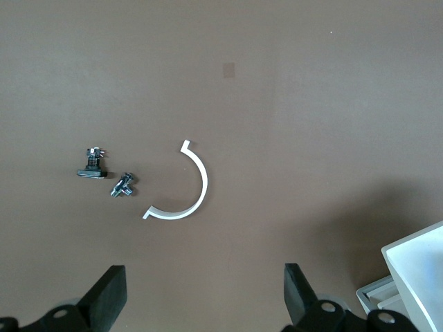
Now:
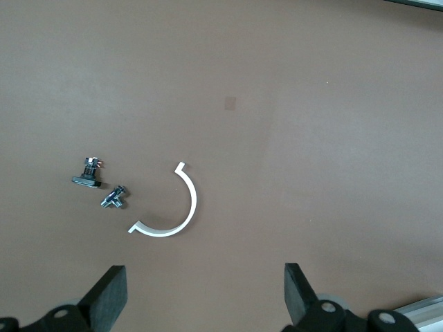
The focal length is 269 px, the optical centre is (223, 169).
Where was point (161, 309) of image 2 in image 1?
[187, 288]
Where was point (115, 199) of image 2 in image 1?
[125, 187]
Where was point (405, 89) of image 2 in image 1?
[419, 27]
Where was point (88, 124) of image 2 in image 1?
[83, 114]
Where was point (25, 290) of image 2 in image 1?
[53, 286]
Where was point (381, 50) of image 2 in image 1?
out of view
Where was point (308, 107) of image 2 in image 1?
[313, 63]
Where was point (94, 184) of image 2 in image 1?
[100, 175]
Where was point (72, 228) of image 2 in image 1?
[86, 222]
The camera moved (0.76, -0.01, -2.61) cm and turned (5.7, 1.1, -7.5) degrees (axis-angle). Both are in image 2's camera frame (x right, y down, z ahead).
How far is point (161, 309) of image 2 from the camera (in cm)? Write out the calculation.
Match in image 1: (187, 288)
Lens distortion: small
Without the rotation = (187, 288) rotated by (-5.7, -1.1, 7.5) degrees = (162, 315)
Shift in y = 315 - 309 = 6 px, too small to triangulate
Depth ≈ 61.5 cm
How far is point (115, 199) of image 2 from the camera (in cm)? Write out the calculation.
Match in image 1: (125, 187)
Lens distortion: small
Without the rotation = (125, 187) rotated by (-5.7, -1.1, 7.5) degrees = (115, 201)
Shift in y = 201 - 199 = 2 px, too small to triangulate
Depth ≈ 58.9 cm
